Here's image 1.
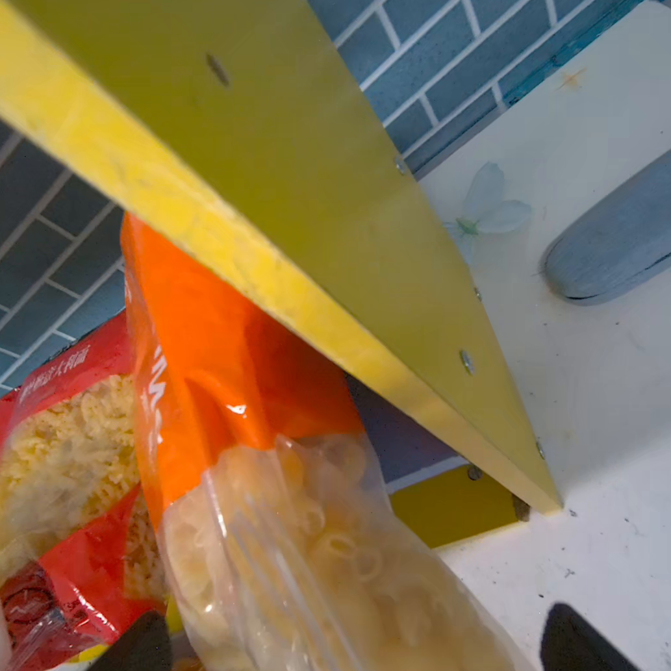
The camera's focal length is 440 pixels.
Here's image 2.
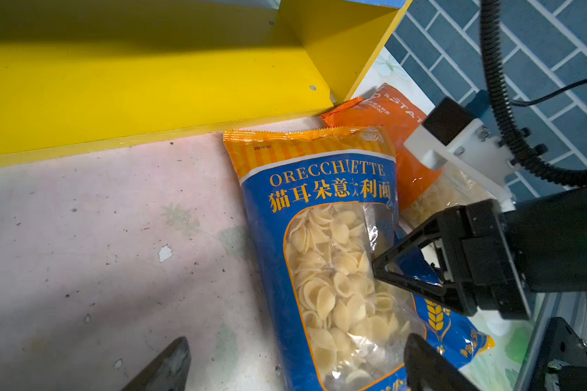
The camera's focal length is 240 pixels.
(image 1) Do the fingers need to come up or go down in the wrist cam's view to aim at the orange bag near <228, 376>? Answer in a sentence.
In the wrist camera frame, the gripper points at the orange bag near <228, 376> by going up.
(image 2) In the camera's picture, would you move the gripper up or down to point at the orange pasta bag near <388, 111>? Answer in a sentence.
Pointing the TCP at the orange pasta bag near <388, 111> means moving it in the image up.
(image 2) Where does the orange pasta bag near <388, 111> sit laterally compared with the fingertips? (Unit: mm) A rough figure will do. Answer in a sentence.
The lateral move that lines the hand up with the orange pasta bag near <388, 111> is 127 millimetres right.
